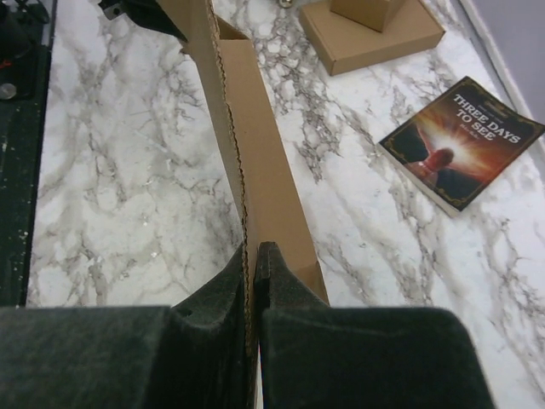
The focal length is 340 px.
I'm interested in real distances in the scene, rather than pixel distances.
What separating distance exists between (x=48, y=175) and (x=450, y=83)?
2.041 feet

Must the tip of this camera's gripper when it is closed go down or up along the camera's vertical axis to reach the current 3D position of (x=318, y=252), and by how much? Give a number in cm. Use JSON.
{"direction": "down", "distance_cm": 4.1}

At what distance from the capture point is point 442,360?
31 mm

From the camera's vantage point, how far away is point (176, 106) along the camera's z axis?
50.6 centimetres

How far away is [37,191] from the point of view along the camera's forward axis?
45.0 cm

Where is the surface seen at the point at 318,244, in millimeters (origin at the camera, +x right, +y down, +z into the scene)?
(56, 50, 431)

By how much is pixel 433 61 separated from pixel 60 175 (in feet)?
1.979

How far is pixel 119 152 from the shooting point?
0.473m

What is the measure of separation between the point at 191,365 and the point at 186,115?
1.642ft

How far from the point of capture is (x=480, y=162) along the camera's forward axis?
1.528 feet

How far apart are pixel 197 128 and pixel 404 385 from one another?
0.496 metres

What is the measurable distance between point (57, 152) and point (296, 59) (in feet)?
1.278

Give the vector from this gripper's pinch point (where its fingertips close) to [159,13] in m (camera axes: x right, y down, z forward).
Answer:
(-0.096, -0.191, 0.148)

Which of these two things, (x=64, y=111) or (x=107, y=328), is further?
(x=64, y=111)

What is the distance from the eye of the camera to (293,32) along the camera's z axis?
1.872ft

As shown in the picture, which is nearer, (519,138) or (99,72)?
(519,138)

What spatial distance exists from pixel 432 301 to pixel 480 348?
0.073 metres

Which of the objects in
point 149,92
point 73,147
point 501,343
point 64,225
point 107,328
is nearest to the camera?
point 107,328

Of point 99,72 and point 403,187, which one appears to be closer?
point 403,187

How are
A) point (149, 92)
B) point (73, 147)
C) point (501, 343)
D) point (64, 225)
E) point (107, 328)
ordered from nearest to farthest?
point (107, 328)
point (501, 343)
point (64, 225)
point (73, 147)
point (149, 92)

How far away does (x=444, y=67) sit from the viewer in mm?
552

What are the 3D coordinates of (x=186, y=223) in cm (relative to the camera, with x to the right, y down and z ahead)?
(-11.4, 2.3, 43.7)

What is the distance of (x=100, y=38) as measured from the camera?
55.3 centimetres

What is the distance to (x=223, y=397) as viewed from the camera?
0.061 meters

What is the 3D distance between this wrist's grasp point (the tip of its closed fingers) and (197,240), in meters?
0.295

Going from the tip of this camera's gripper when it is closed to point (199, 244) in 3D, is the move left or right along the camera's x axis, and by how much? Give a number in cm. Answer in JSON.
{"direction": "left", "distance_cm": 8.8}

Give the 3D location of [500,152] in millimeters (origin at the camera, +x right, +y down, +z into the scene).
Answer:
(322, -77, 472)
